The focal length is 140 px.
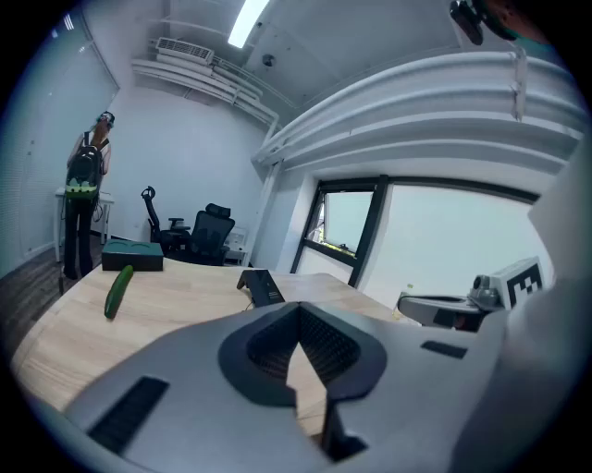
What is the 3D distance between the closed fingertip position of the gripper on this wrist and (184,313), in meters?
0.395

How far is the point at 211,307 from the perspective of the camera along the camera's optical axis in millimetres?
363

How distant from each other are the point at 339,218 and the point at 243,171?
1812 mm

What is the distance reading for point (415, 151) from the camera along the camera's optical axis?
0.738 meters

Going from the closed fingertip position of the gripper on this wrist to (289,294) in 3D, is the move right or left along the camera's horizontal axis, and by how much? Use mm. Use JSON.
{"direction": "left", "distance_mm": 40}

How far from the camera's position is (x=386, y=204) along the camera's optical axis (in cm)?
115.4

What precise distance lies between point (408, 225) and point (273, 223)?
1.749m

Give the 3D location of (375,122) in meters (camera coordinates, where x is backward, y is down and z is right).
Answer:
(-0.776, -0.828, 0.570)

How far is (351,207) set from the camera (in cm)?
158.4

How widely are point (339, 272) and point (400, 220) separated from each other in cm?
77.2

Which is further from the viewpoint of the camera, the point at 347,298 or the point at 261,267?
the point at 261,267

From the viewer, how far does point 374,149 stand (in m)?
1.024

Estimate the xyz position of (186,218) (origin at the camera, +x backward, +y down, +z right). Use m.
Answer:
(-1.884, -0.270, -1.759)

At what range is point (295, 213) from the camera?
1.766m

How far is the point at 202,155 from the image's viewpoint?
5.901 ft

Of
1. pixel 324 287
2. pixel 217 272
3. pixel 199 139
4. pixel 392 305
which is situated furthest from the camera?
pixel 199 139

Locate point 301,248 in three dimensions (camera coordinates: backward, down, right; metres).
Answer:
(-1.901, 0.174, 0.058)

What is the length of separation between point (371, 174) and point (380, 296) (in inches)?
45.79

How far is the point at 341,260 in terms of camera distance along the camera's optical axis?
1.385 metres

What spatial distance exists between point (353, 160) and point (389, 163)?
0.343 metres

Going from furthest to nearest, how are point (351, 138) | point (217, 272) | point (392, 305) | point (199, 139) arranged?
1. point (199, 139)
2. point (351, 138)
3. point (392, 305)
4. point (217, 272)

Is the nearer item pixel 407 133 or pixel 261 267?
pixel 407 133

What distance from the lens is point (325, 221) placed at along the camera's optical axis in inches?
77.28

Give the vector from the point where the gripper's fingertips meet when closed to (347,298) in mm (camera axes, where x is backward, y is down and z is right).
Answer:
(-630, 314, 283)

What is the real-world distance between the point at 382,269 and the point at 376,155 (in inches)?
38.92

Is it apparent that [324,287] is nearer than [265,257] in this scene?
Yes

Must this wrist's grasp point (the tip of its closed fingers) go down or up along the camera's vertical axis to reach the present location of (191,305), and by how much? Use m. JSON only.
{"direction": "down", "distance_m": 0.156}
